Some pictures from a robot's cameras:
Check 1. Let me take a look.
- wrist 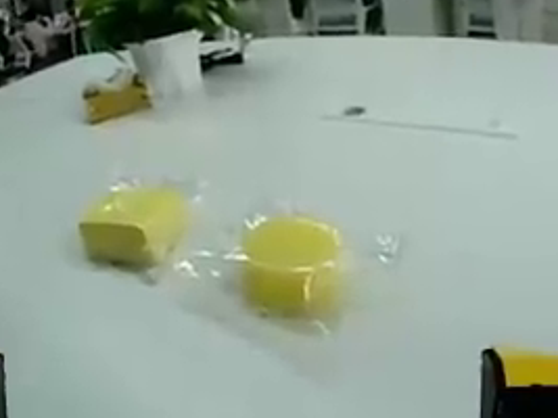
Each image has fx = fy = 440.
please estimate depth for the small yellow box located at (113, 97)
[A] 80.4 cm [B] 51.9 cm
[A] 80.4 cm
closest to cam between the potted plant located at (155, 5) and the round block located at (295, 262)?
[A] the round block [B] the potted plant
[A] the round block
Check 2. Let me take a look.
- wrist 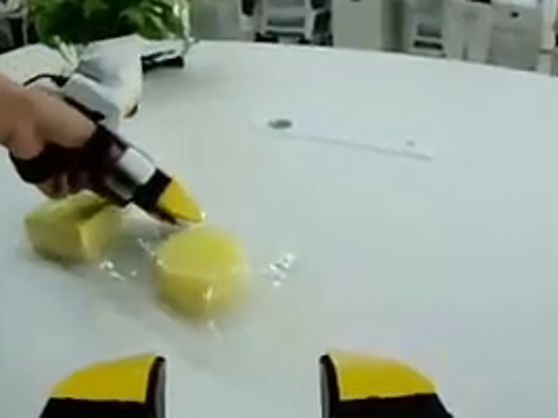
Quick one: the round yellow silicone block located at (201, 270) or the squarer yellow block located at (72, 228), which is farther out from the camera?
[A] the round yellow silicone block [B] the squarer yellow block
[B] the squarer yellow block
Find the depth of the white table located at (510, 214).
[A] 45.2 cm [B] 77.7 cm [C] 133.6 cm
[A] 45.2 cm
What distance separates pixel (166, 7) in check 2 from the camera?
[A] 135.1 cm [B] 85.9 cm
[B] 85.9 cm
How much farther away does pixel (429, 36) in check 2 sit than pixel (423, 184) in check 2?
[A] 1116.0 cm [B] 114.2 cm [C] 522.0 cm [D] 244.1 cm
[D] 244.1 cm
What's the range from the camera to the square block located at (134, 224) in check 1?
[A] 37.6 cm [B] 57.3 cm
[A] 37.6 cm
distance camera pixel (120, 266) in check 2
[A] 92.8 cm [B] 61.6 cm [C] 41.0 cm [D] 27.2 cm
[C] 41.0 cm
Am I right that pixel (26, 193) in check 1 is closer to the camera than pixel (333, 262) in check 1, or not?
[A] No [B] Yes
[A] No
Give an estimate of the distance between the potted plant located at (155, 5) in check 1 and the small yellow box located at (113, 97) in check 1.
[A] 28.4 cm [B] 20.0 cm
[B] 20.0 cm
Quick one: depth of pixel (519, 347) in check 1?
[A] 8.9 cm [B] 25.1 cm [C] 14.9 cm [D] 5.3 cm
[B] 25.1 cm
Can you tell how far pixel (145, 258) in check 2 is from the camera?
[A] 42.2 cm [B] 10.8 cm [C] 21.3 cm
[A] 42.2 cm
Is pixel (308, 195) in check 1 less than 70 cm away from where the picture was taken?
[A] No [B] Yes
[B] Yes
